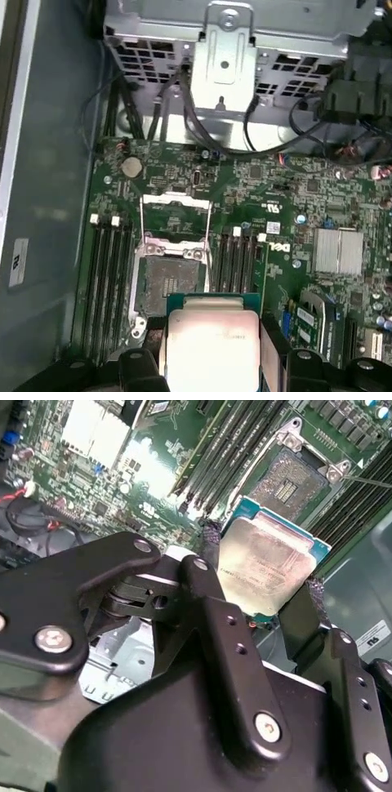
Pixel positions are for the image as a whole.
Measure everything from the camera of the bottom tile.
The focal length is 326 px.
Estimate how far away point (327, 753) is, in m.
0.073
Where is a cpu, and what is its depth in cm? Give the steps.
Position in the image: (267, 561)
Edges: (221, 539), (299, 587)
Apparent size = √((299 − 221)² + (587 − 539)²) = 92 px
Real size ≈ 4.2 cm
Depth = focal length × real size / apparent size = 326 × 4.2 / 92 = 14.9 cm
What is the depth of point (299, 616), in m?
0.142
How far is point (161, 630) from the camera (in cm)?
10.9
